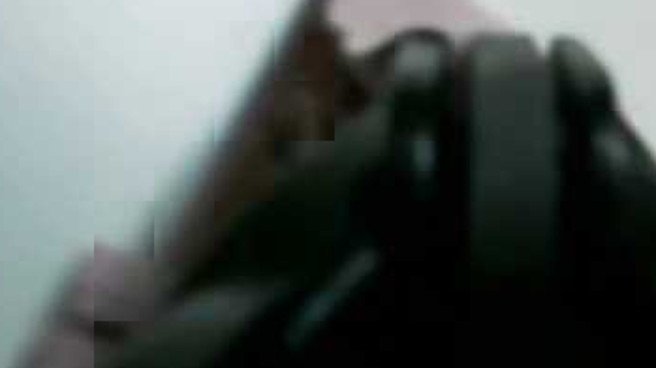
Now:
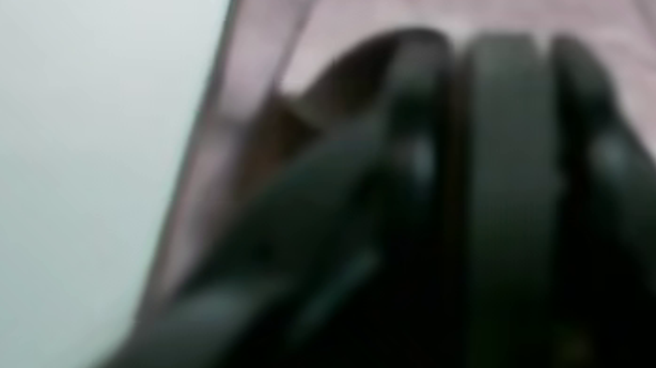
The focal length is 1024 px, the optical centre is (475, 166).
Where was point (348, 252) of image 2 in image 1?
on the gripper
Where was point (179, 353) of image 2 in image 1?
on the gripper
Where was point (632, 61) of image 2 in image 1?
out of view
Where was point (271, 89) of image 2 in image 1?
out of view
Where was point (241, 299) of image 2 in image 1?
on the gripper
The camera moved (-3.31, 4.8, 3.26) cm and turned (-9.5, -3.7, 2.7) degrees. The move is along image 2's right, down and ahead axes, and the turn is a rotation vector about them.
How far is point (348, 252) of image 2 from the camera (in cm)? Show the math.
Same point in image 1: it moves with the camera, so can't triangulate
Depth by eye: about 9.0 cm
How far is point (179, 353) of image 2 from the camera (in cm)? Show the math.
Same point in image 1: it moves with the camera, so can't triangulate
Depth by eye: about 7.6 cm
